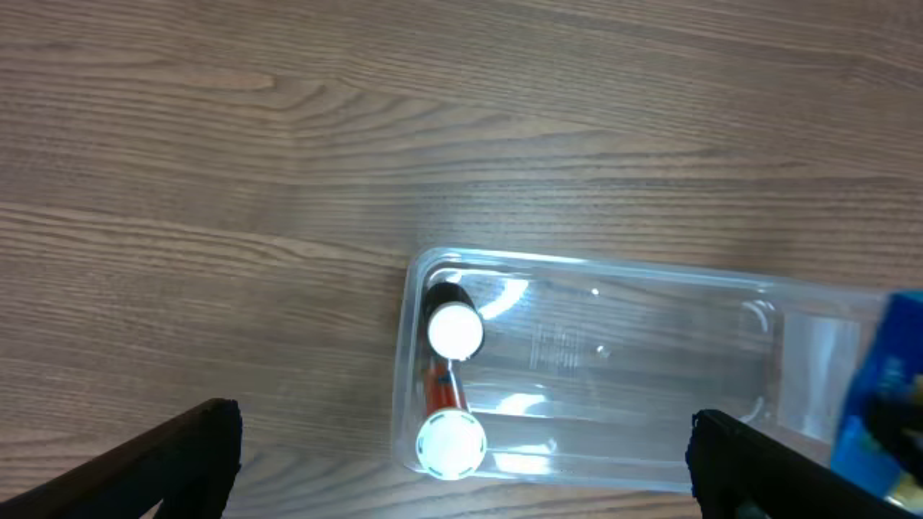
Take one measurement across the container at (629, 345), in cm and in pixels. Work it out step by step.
Actual size: about 18.0 cm
Edges: (627, 485), (645, 264)
Size in pixels = sqrt((645 - 627)^2 + (485 - 264)^2) = 222 px
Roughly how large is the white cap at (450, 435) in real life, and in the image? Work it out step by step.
Actual size: about 2.6 cm
Edges: (450, 408), (450, 479)
Size in pixels = 479 - 408 = 71 px
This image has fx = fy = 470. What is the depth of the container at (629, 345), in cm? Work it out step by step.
Depth = focal length * actual size / size in pixels = 470 * 18.0 / 222 = 38.1 cm
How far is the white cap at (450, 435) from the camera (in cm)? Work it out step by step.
Depth = focal length * actual size / size in pixels = 470 * 2.6 / 71 = 17.2 cm
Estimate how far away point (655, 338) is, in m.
0.381
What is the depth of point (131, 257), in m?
0.343
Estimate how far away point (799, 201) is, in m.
0.397
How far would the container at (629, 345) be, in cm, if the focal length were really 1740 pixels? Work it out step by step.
Depth = focal length * actual size / size in pixels = 1740 * 18.0 / 222 = 141.1 cm
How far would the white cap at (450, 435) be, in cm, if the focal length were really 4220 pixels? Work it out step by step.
Depth = focal length * actual size / size in pixels = 4220 * 2.6 / 71 = 154.5 cm
